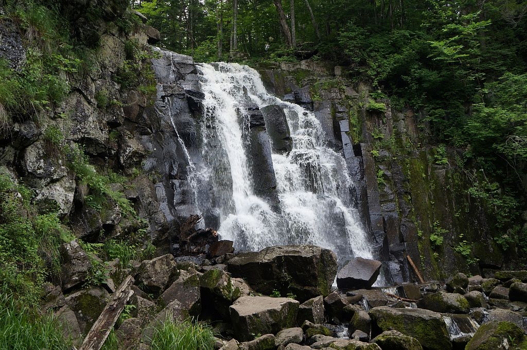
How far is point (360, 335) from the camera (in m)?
6.168
